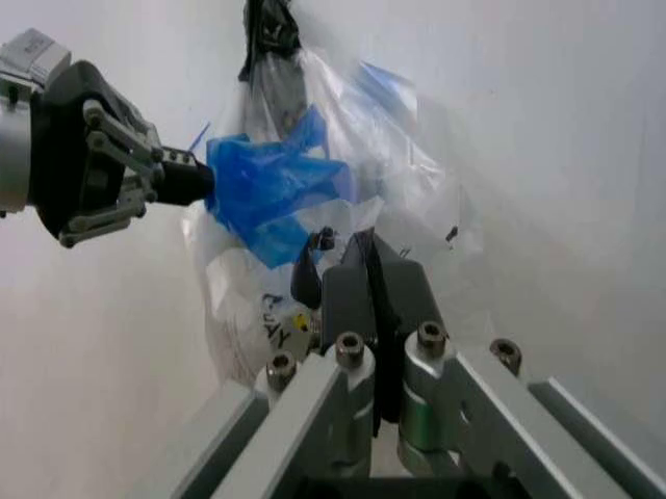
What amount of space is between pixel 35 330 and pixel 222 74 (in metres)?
0.479

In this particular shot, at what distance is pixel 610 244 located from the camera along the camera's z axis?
1.264 ft

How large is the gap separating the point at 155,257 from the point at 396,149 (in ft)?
1.215

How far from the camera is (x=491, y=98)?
37.8cm

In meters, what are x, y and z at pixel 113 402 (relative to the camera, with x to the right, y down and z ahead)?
(-0.366, 0.192, 0.576)

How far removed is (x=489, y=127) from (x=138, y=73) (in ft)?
1.471

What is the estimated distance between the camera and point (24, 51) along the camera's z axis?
20.0cm

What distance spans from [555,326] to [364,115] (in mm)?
307

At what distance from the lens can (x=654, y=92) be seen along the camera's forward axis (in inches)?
13.76

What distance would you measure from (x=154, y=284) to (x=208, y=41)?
0.277 metres

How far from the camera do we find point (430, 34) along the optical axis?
37.6cm

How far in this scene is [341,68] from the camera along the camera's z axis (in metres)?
0.400

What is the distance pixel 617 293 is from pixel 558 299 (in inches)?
2.53

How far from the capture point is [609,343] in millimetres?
407

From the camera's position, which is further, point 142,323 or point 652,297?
point 142,323

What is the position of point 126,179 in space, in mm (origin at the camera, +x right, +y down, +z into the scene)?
(-138, -38, 231)

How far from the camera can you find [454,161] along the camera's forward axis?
0.398 meters

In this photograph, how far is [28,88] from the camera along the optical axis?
18.6cm

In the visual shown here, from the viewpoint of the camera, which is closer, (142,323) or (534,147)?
(534,147)

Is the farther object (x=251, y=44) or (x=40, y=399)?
(x=40, y=399)

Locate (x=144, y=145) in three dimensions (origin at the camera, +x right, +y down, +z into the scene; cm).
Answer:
(-12.1, -5.4, 22.2)
